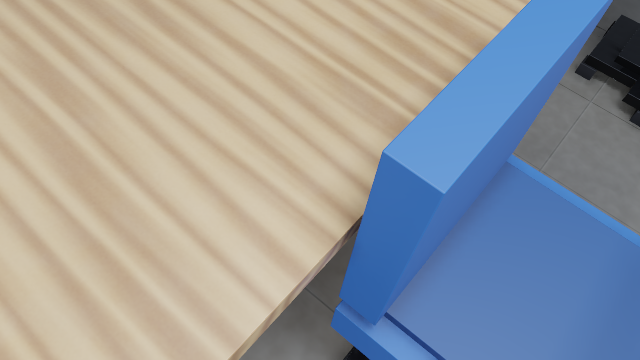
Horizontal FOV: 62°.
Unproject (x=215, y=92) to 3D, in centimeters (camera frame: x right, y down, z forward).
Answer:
(-15.0, -12.6, 76.3)

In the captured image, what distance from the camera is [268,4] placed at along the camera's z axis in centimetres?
87.5

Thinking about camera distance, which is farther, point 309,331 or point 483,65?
point 309,331

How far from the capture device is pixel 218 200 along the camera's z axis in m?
0.668

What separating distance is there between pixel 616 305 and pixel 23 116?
920mm

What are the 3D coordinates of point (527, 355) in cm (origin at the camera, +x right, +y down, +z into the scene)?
(30.6, 25.9, 78.5)

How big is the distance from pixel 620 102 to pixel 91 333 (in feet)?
6.294

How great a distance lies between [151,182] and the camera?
26.55 inches

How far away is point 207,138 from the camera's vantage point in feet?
2.357

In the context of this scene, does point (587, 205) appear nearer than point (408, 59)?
No

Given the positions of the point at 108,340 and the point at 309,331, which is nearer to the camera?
the point at 108,340

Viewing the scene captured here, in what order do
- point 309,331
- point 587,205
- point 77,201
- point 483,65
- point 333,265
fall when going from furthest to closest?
point 333,265
point 309,331
point 587,205
point 77,201
point 483,65

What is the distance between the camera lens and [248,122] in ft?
2.423

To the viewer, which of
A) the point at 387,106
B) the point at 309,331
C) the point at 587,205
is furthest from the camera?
the point at 309,331

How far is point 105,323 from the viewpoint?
0.575 meters

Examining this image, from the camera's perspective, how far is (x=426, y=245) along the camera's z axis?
2.152 ft

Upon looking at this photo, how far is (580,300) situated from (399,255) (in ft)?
1.359

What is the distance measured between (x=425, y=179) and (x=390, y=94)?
33.4 centimetres

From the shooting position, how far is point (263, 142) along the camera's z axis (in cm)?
72.2

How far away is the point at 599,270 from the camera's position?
0.870 metres

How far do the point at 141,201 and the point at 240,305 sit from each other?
0.185 m

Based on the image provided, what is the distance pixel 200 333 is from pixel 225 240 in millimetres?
114

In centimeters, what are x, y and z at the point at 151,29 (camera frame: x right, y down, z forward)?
(-26.1, -23.3, 82.2)
